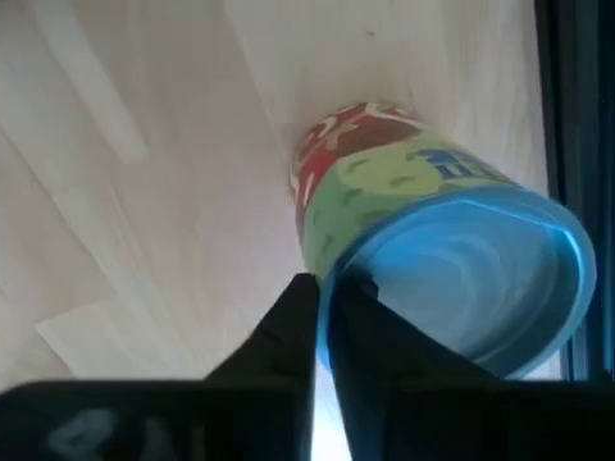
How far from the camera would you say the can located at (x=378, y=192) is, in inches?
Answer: 4 inches.
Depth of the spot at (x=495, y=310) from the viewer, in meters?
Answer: 0.11 meters.
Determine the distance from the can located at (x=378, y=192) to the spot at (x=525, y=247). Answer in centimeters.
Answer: 4 centimeters.
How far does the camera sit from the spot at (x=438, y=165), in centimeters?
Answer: 10 centimeters.
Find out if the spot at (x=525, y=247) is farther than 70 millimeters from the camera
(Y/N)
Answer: Y.
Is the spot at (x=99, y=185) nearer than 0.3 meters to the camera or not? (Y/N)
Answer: Y.
